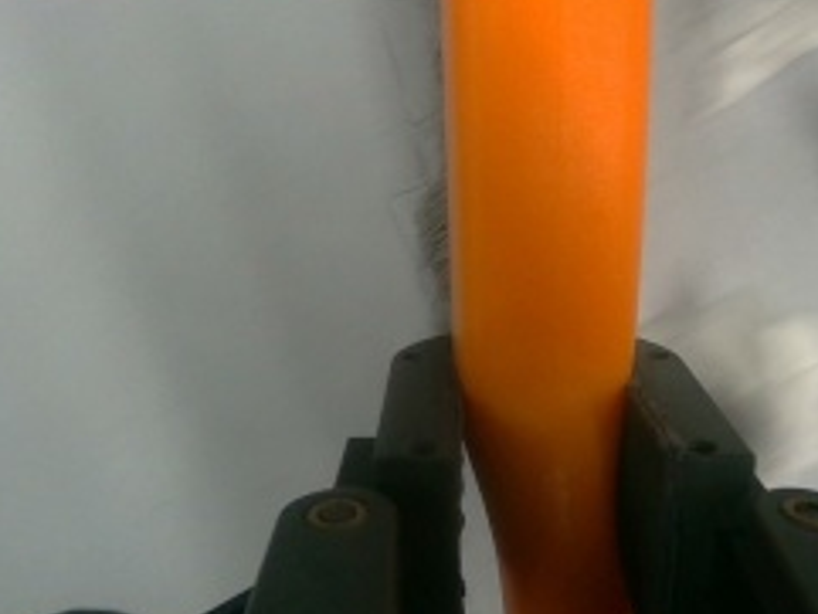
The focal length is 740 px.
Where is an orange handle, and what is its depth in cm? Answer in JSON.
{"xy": [548, 8], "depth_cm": 7.9}
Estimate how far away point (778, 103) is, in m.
0.143
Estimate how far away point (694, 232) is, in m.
0.148
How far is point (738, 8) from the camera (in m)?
0.141
